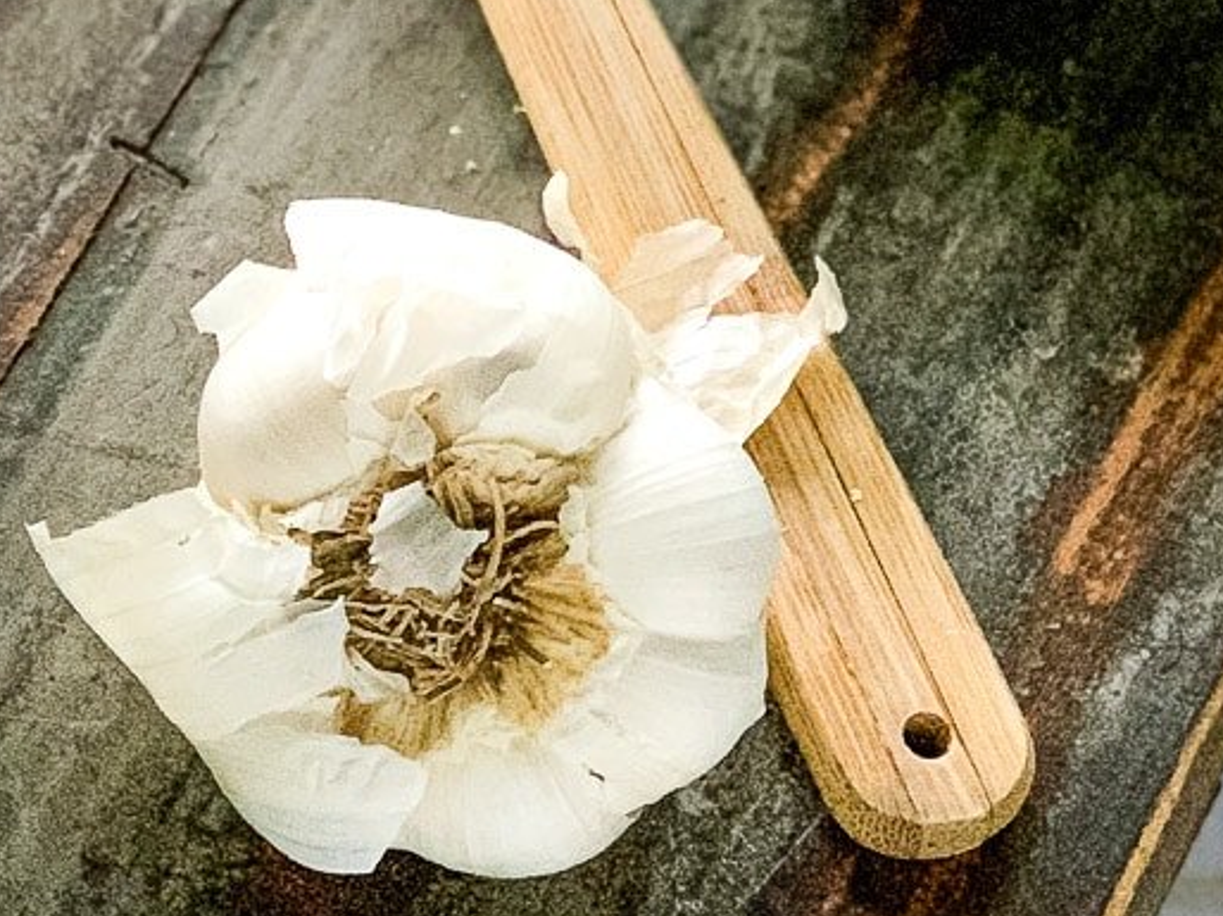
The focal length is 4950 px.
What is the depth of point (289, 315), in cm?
46.4
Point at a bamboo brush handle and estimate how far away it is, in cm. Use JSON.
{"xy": [660, 170], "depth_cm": 49.9}
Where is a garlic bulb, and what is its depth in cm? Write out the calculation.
Pixel: (460, 536)
Endpoints: (203, 757), (826, 279)
Apparent size = sqrt((826 - 203)^2 + (757 - 279)^2) = 785 px
Physical size: about 7.4 cm
Distance = focal length * physical size / apparent size = 4950 * 7.4 / 785 = 46.7 cm
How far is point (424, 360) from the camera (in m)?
0.460
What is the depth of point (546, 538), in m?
0.466
